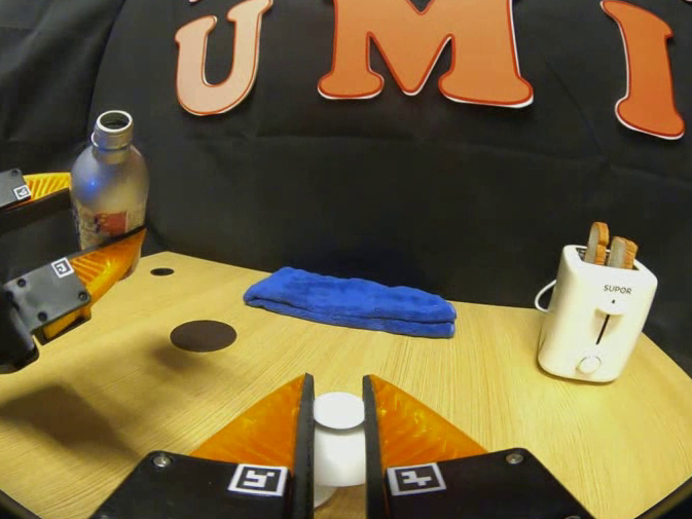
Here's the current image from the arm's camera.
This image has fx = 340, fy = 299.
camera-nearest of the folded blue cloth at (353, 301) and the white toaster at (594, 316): white toaster
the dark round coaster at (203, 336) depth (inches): 17
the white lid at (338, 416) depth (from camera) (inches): 5
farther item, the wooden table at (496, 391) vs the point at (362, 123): point at (362, 123)
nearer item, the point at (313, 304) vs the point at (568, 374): point at (568, 374)
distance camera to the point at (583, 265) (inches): 13
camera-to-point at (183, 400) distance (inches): 11
